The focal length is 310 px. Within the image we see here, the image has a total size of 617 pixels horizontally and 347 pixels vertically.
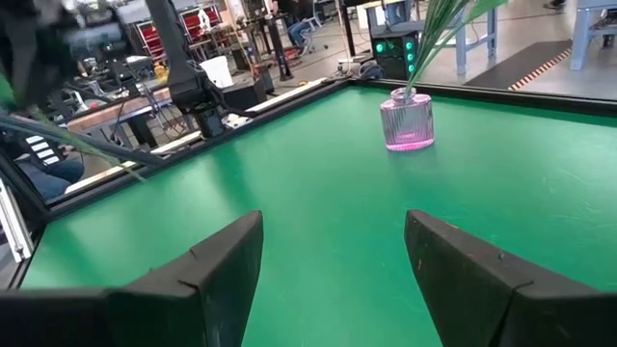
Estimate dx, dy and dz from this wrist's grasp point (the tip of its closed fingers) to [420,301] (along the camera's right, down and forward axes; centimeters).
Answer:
(7.9, 8.4, 13.6)

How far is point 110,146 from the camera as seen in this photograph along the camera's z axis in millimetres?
602

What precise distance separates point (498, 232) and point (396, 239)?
0.295ft

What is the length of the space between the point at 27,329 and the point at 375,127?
55.0cm

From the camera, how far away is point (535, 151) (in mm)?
369

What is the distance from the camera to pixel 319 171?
18.69 inches

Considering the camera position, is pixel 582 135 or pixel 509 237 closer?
pixel 509 237

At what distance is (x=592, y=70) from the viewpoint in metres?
2.384

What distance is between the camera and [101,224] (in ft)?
1.754

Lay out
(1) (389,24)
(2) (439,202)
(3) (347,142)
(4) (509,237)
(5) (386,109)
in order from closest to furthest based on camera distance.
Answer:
1. (4) (509,237)
2. (2) (439,202)
3. (5) (386,109)
4. (3) (347,142)
5. (1) (389,24)

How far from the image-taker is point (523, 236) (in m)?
0.270

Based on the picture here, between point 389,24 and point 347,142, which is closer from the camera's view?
point 347,142

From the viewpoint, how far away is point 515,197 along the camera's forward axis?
0.314m

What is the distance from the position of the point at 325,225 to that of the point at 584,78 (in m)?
2.919

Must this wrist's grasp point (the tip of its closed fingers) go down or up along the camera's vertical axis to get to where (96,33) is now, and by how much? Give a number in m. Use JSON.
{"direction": "up", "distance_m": 0.149}

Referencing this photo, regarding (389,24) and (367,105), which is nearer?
(367,105)

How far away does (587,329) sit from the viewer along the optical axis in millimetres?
47

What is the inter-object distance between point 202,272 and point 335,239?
282mm

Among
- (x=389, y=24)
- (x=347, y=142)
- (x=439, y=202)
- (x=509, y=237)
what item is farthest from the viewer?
(x=389, y=24)

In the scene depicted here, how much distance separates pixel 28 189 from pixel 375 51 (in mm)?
3657

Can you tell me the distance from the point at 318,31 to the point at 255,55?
106.3 cm

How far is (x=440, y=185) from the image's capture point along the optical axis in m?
0.364

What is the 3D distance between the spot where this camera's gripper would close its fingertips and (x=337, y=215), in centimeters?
26.2

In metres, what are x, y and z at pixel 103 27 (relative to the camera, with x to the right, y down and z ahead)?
(-0.194, -0.137, 0.296)

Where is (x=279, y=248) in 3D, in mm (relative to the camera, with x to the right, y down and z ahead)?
(-31, 86, 348)

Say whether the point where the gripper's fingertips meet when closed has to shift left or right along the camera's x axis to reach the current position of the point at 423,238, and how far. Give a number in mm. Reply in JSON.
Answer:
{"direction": "right", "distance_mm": 25}

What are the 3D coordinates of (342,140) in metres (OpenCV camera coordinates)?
(0.063, -0.053, 0.549)
